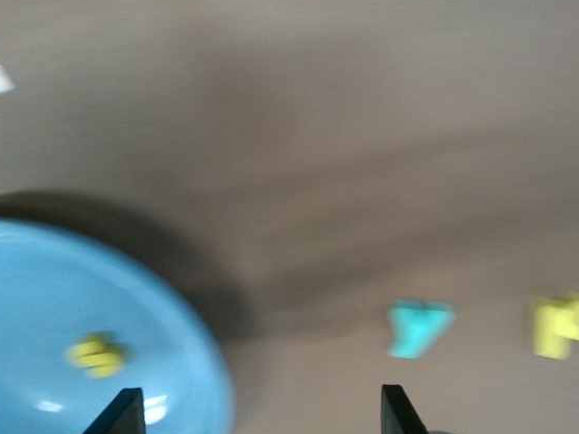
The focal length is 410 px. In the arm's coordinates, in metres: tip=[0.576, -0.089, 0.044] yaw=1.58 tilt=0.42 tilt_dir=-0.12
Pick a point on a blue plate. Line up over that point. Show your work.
Blue plate: pixel (16, 299)
Spot straight below the gripper: (275, 314)
Gap right in the picture ≈ -0.131 m
Gap up in the picture ≈ 0.011 m
Picture right, in the arm's axes = (cos(yaw), sin(yaw)) = (cos(1.58), sin(1.58)) = (-0.009, 1.000)
Picture up, in the arm's axes = (-sin(yaw), cos(yaw)) = (-1.000, -0.009)
Move = gap right × picture right + gap up × picture up = -0.131 × (-0.009, 1.000) + 0.011 × (-1.000, -0.009) = (-0.010, -0.131) m
Target = tip + move = (0.576, -0.089) + (-0.010, -0.131) = (0.566, -0.220) m
Length of the move = √((-0.010)² + (-0.131)²) = 0.131 m
Already lined up (within 0.02 m)? 0.131 ≥ 0.02, so no
